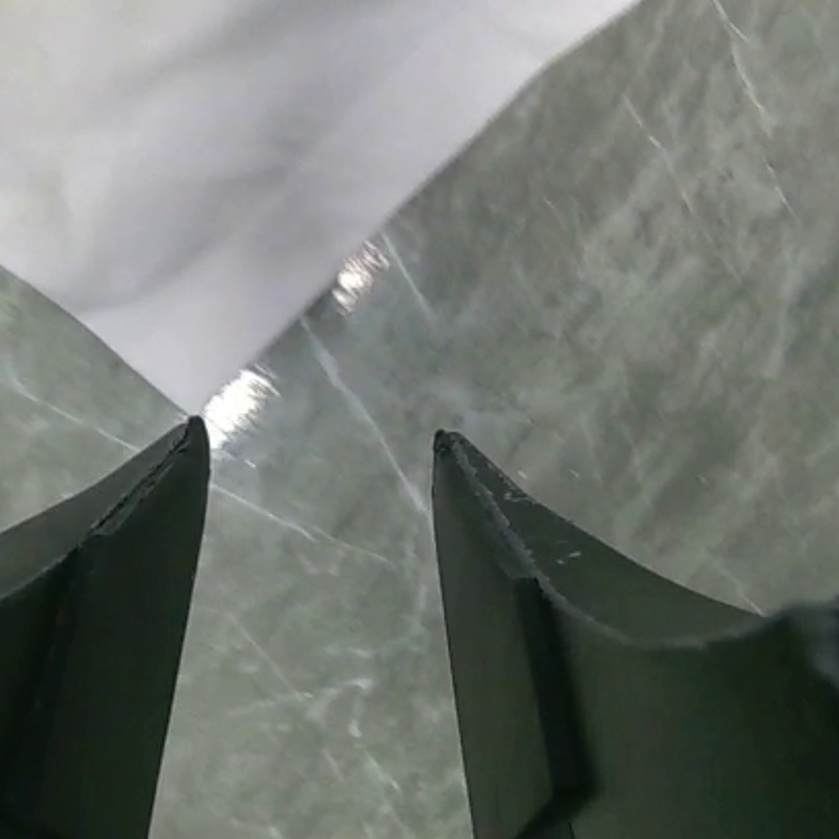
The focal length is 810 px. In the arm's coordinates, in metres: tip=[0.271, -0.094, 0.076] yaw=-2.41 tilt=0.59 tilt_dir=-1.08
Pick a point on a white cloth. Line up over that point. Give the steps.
White cloth: at (163, 77)
Where the gripper would land: (290, 338)
Offset right in the picture ~ -0.029 m
Offset up in the picture ~ 0.065 m
Picture right, in the arm's axes = (cos(yaw), sin(yaw)) = (cos(-2.41), sin(-2.41)) = (-0.744, -0.668)
Picture up, in the arm's axes = (-sin(yaw), cos(yaw)) = (0.668, -0.744)
Move = offset right * picture right + offset up * picture up = -0.029 * (-0.744, -0.668) + 0.065 * (0.668, -0.744) = (0.065, -0.029) m
Goal = tip + move = (0.271, -0.094) + (0.065, -0.029) = (0.336, -0.123) m
Distance to move = sqrt(0.065**2 + (-0.029)**2) = 0.071 m
Lined up before the move (within 0.02 m)? 0.071 >= 0.02, so no
